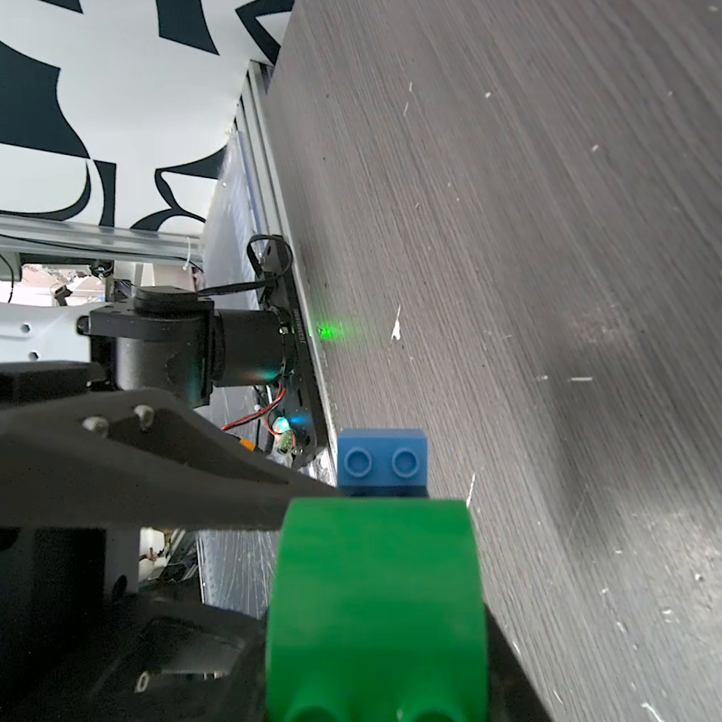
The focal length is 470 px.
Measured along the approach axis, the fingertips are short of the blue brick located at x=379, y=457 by 6.4 cm.
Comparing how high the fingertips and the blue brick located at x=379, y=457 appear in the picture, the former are lower.
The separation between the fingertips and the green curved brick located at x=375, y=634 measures 3.2 cm.
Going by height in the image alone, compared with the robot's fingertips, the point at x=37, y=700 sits lower.
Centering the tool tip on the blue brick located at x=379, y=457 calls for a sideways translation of 0.3 cm left.
